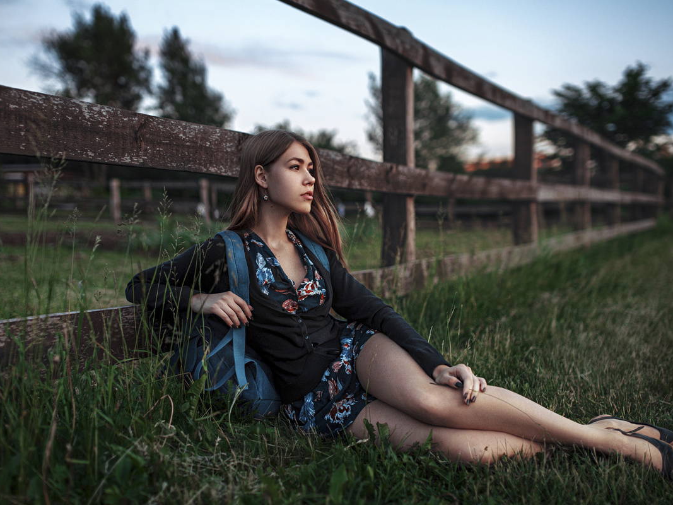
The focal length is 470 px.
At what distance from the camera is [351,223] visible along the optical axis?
305 cm

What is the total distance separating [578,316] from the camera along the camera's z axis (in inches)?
141

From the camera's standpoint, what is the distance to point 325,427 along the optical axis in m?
1.74

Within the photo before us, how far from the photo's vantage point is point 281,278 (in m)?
1.89

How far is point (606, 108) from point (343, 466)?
2769 cm

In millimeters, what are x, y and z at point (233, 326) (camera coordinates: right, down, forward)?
(-381, 275, 1727)

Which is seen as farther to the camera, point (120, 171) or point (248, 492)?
point (120, 171)

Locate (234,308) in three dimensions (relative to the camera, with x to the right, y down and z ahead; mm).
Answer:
(-371, 205, 1691)

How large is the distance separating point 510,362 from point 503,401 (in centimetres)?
89

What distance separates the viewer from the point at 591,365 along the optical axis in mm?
2522

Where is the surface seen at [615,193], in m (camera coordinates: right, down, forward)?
(5.39, -1.14, 9.00)

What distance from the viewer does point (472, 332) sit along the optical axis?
8.97 ft

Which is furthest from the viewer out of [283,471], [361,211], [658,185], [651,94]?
[651,94]

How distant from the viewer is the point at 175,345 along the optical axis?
6.13 ft

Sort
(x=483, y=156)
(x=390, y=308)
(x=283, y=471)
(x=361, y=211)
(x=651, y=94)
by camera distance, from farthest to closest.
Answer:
(x=483, y=156) > (x=651, y=94) > (x=361, y=211) > (x=390, y=308) > (x=283, y=471)

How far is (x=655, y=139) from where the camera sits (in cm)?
2309

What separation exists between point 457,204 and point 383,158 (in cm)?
1935

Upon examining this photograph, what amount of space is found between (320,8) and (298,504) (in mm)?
2337

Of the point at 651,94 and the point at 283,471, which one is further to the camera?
the point at 651,94

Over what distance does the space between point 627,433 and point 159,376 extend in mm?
1733

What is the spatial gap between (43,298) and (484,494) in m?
3.66

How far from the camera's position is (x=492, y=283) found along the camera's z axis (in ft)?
12.1

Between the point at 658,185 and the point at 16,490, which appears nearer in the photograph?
the point at 16,490
